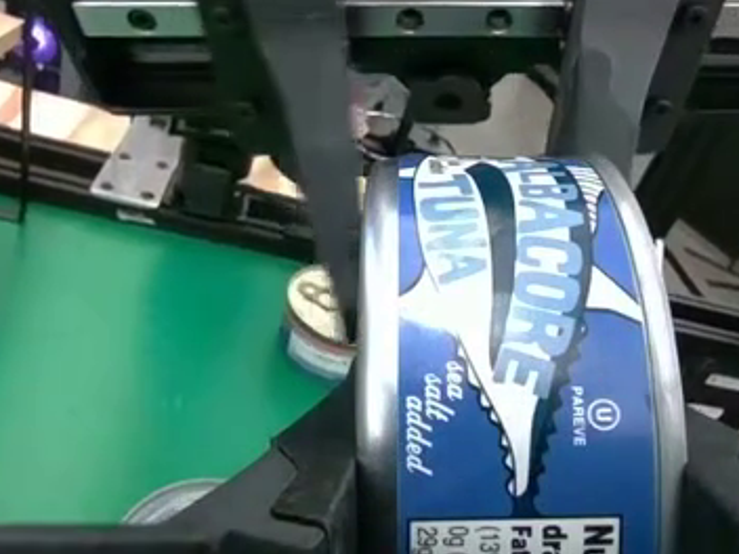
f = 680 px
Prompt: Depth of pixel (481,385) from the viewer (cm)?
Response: 7.5

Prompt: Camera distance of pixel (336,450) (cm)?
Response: 7.3

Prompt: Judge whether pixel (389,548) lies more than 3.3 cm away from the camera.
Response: yes

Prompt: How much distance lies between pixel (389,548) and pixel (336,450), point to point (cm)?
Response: 1.2

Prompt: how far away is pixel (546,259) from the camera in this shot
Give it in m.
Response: 0.082

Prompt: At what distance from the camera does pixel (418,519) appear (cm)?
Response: 7.3

